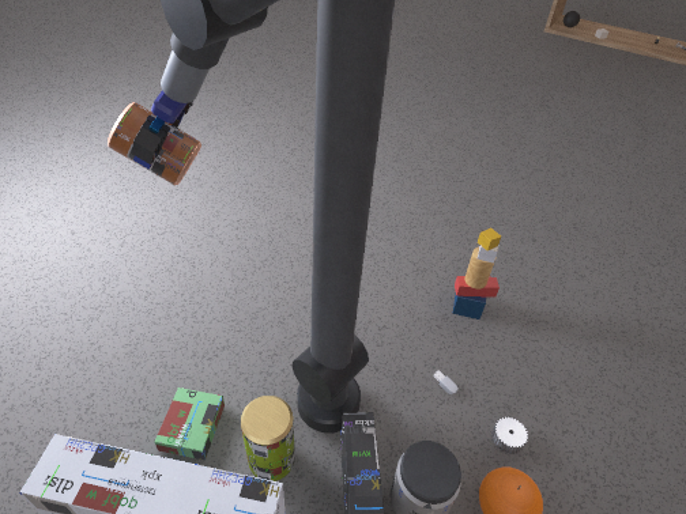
* **the jar located at 425,484 z-depth:** 618 millimetres
* **measured depth of pixel 374,475:** 640 millimetres
* **range to the box located at 191,423:** 730 millimetres
* **deeper object, the can located at 268,437 vs pixel 547,316:** pixel 547,316
* **depth reading for pixel 441,87:** 1548 millimetres
* **deeper of pixel 648,273 and pixel 451,471:** pixel 648,273
* **range to pixel 338,84:** 387 millimetres
